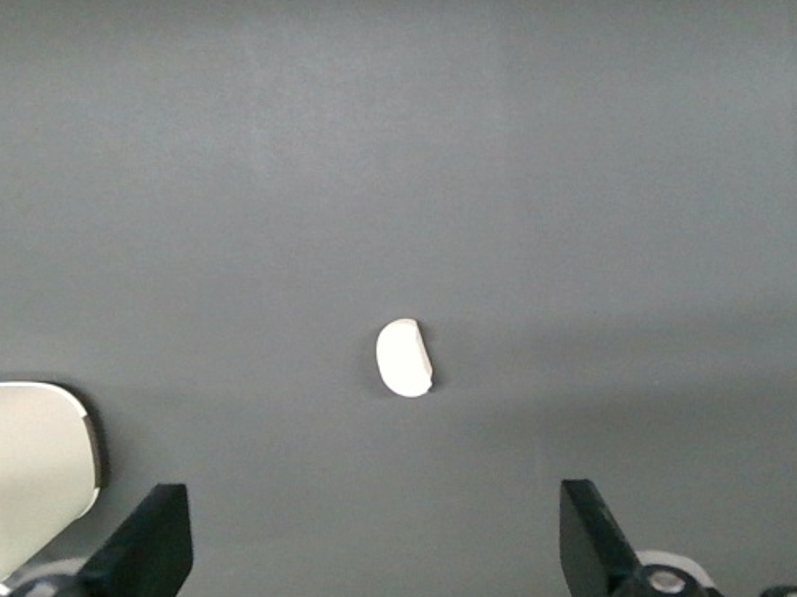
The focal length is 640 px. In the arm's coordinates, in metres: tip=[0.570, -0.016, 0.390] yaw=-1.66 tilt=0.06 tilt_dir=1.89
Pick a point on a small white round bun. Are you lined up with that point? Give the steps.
Small white round bun: at (406, 370)
Where the gripper would land: (430, 303)
Offset right in the picture ≈ -0.021 m
Offset up in the picture ≈ -0.051 m
Picture right, in the arm's axes = (cos(yaw), sin(yaw)) = (cos(-1.66), sin(-1.66)) = (-0.089, -0.996)
Picture up, in the arm's axes = (-sin(yaw), cos(yaw)) = (0.996, -0.089)
Move = offset right · picture right + offset up · picture up = -0.021 · (-0.089, -0.996) + (-0.051) · (0.996, -0.089) = (-0.049, 0.025) m
Goal = tip + move = (0.570, -0.016) + (-0.049, 0.025) = (0.521, 0.009) m
Length of the move = √((-0.049)² + 0.025²) = 0.055 m
Lined up (within 0.02 m)? 0.055 ≥ 0.02, so no
